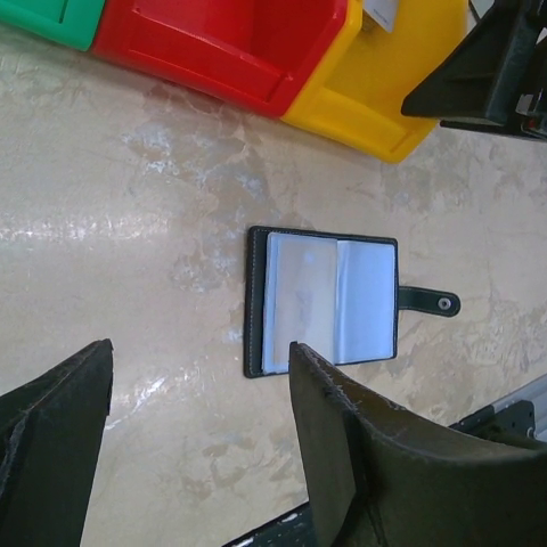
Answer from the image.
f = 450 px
Looking down the gripper's axis, the fingertips are behind the red bin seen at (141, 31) by 15 centimetres.
Laterally, the red bin lies away from the gripper tips by 3 centimetres left.
